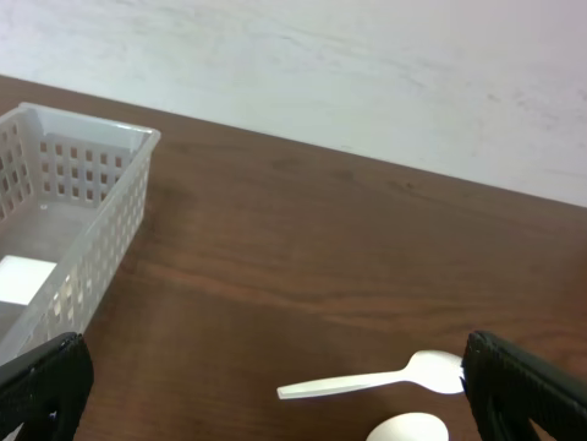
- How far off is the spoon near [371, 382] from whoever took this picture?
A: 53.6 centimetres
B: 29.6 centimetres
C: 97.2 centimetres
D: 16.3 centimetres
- B
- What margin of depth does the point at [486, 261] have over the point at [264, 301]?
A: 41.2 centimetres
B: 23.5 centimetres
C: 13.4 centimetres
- C
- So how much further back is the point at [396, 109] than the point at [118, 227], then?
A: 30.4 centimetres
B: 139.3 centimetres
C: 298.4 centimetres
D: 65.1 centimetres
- A
